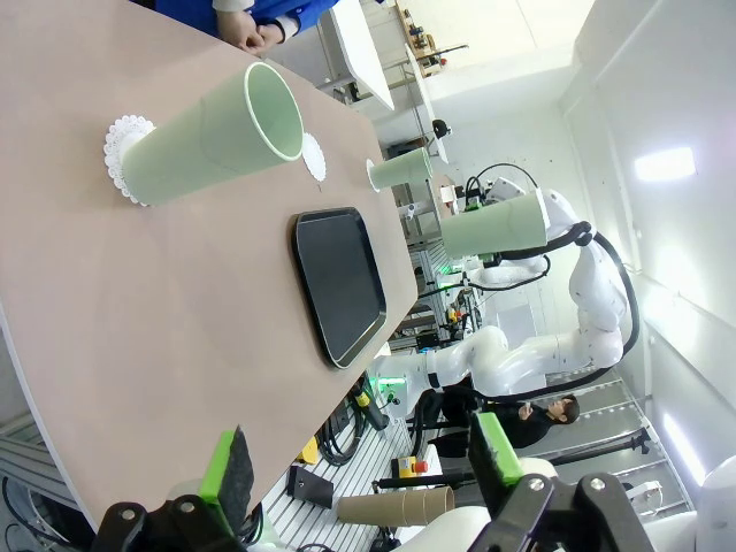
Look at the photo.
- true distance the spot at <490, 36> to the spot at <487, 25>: 15 centimeters
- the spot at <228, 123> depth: 28 centimeters
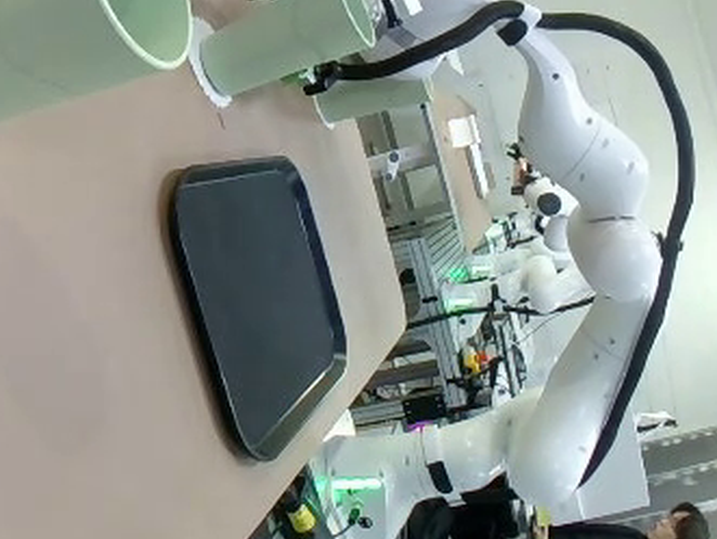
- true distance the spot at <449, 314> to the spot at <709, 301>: 304 centimeters
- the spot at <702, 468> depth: 492 centimeters
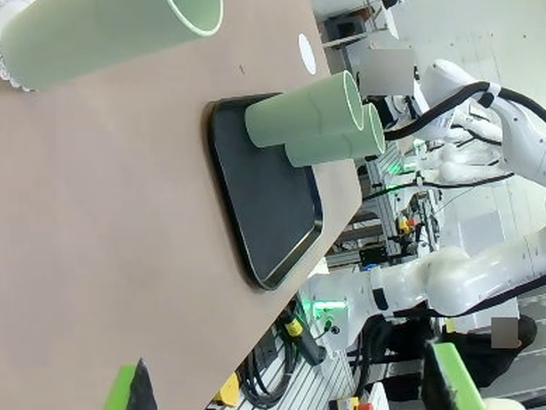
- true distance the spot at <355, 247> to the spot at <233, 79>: 231 centimeters
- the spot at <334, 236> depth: 102 centimeters
